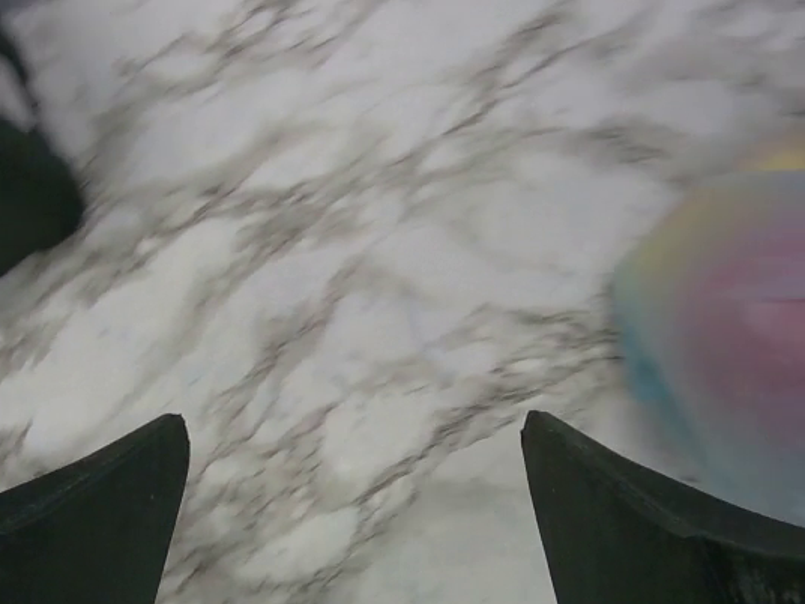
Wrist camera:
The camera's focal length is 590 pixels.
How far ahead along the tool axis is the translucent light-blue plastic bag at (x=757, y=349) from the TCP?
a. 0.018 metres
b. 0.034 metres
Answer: b
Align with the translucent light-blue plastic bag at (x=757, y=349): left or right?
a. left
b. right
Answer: b
